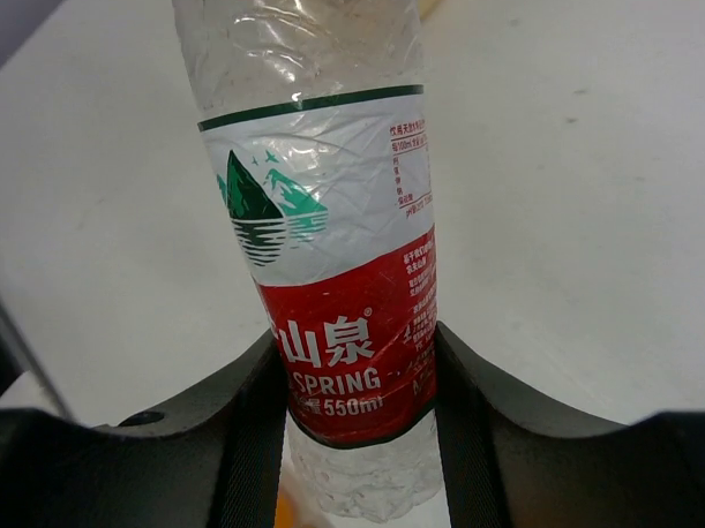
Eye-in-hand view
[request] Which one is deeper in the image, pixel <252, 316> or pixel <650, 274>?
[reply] Pixel <252, 316>.
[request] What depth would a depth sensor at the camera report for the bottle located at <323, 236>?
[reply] 10.0 cm.
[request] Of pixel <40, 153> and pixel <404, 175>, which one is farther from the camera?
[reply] Pixel <40, 153>.
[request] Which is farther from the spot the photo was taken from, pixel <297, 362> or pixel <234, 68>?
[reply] Pixel <297, 362>.
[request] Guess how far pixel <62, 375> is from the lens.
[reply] 43.9 cm.
